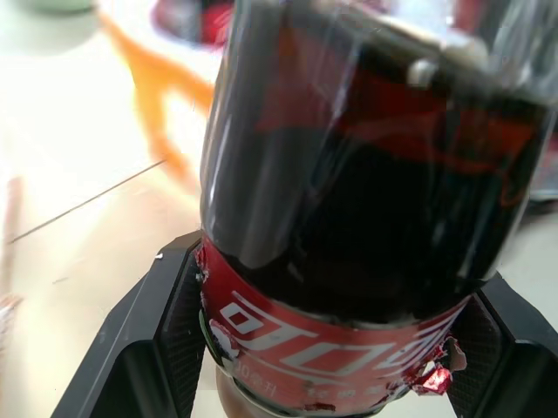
What's the z-distance of point (59, 304) from the camera (m)? Answer: About 0.194 m.
At what distance from the camera does point (443, 370) appear (m)? Answer: About 0.067 m.
What's the camera-distance offset of point (156, 164) beyond point (477, 367) (m)? Answer: About 0.197 m.
What is the true 3D distance from point (270, 360) to point (267, 387) (m)? Answer: About 0.008 m.
Give the depth of point (532, 313) relative to the camera. (Unit: m) Answer: About 0.062 m.
